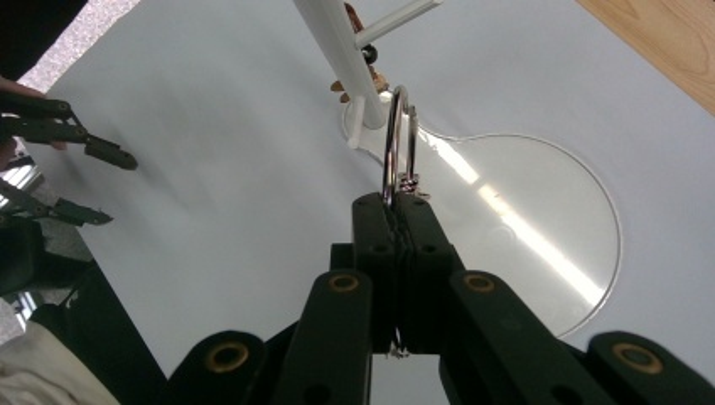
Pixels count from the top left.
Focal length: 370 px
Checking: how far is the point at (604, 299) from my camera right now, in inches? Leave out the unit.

10.5

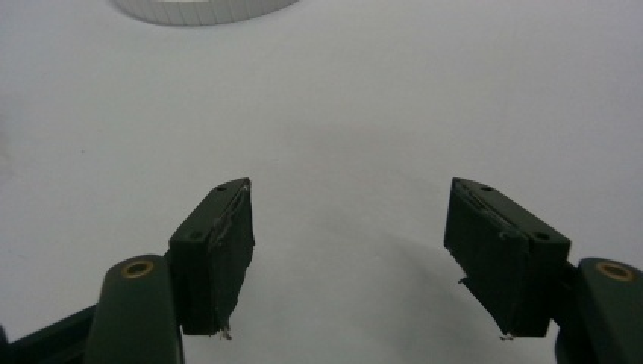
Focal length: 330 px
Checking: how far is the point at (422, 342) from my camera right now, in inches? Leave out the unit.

4.1

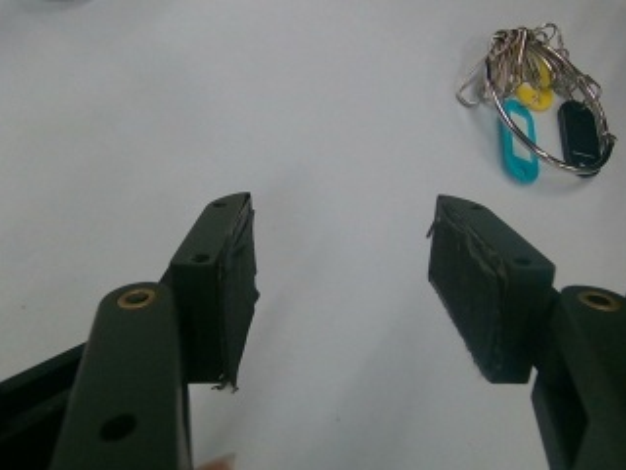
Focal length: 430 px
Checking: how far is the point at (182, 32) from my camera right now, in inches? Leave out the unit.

7.9

